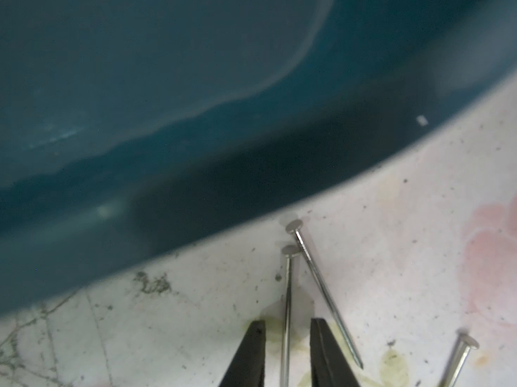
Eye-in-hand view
> How much must you move, and which ways, to put your fingers on the nail located at [293, 227]? (Unit: cm) Answer in JSON. Positive means right and up and forward.
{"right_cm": 0.2, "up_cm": 4.0, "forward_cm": 1.2}
